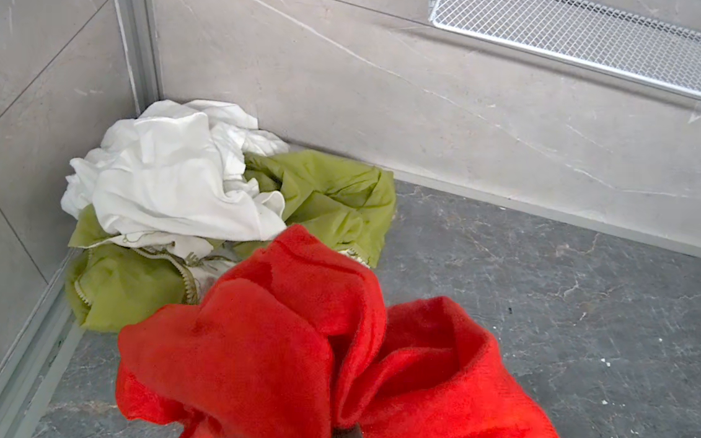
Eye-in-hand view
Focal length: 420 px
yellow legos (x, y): Not in this picture.
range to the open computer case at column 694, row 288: No open computer case in this image.
